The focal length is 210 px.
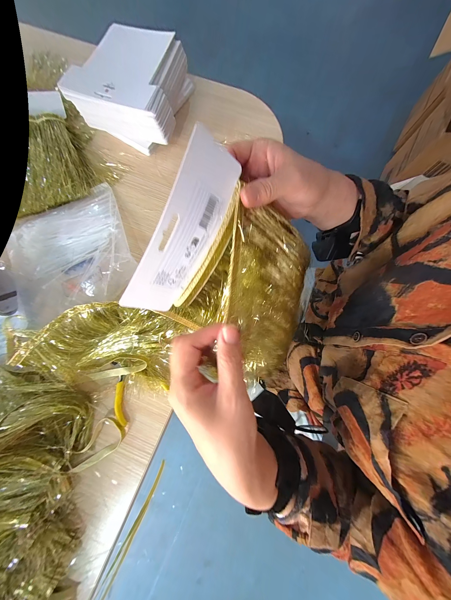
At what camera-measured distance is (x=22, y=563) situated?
0.256 m

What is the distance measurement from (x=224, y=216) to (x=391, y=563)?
0.345 meters

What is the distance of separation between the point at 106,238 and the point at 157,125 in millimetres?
217

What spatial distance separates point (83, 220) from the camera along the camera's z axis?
15.01 inches

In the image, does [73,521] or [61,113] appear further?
[61,113]

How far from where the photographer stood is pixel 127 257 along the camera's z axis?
35.4 cm

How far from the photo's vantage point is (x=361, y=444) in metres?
0.211

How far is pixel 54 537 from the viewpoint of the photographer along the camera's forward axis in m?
0.280

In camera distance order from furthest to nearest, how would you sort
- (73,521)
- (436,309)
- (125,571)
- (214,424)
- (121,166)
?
(125,571)
(121,166)
(73,521)
(436,309)
(214,424)

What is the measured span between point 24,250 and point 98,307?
20.2 centimetres

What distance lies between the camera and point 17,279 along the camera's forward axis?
35.5 centimetres

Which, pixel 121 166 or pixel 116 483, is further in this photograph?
pixel 121 166

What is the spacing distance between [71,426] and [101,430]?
0.144ft

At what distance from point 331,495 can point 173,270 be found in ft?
0.948

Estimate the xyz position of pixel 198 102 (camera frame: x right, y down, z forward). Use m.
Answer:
(-0.057, -0.417, 0.434)

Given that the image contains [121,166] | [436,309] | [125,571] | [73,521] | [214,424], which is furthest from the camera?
[125,571]

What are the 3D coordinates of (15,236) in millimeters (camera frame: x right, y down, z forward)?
(-380, -116, 374)

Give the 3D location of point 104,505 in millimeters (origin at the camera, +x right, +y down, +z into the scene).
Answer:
(-179, 304, 304)

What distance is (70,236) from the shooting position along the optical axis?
0.376 m

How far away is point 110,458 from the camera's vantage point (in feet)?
1.028

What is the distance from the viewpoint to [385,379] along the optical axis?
205 millimetres

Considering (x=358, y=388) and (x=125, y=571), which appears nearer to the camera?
(x=358, y=388)

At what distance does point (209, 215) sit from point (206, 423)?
174 mm
